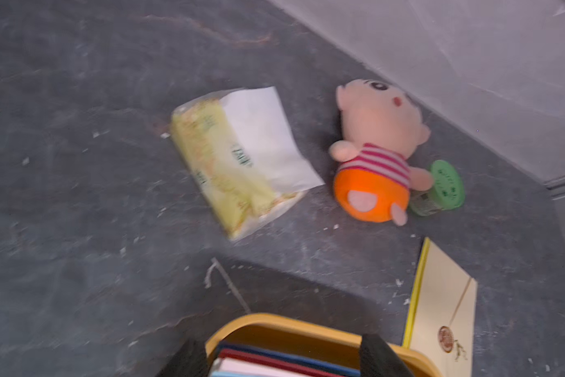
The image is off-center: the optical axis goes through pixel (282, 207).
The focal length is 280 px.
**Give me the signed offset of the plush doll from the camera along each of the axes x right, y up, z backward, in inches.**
4.6, 3.0, -12.7

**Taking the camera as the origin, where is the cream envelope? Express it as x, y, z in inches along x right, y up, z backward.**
8.4, -5.9, -14.6

